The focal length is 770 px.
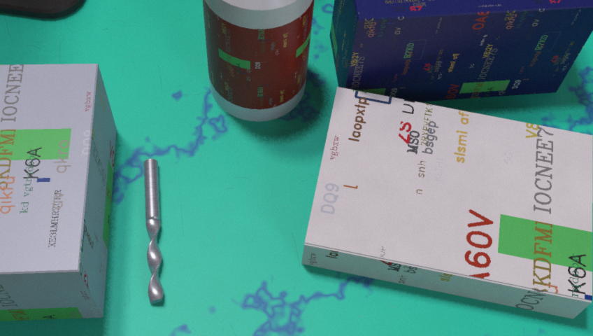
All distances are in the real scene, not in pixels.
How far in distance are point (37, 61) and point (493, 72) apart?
0.321 m

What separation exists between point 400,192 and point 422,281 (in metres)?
0.056

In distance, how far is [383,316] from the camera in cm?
46.7

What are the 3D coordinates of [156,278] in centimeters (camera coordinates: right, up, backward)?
(-8.5, -6.7, -46.5)

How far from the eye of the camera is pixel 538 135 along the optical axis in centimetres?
50.2

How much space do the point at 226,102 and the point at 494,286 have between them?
213 millimetres

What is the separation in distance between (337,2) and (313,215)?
157 mm

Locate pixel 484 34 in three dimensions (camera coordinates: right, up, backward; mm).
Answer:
(120, 85, -487)

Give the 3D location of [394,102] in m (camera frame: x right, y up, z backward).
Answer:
(0.065, 0.043, -0.509)

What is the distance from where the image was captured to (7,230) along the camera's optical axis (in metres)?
0.402

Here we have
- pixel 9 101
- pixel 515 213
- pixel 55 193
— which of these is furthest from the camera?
pixel 515 213

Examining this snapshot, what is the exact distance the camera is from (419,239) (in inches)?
18.12

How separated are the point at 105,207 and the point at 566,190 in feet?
0.945

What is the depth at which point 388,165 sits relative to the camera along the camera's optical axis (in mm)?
485

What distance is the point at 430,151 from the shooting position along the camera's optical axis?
49.1cm

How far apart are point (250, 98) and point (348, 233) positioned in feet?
0.380

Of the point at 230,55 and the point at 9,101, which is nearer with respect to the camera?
the point at 9,101

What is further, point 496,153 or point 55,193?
point 496,153

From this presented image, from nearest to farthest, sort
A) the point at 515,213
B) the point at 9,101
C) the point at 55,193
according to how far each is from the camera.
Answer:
the point at 55,193, the point at 9,101, the point at 515,213

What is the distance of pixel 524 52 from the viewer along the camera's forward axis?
509 mm

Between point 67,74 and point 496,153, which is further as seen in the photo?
point 496,153

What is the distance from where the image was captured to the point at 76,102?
0.444 meters

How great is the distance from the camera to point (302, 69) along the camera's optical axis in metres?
0.509
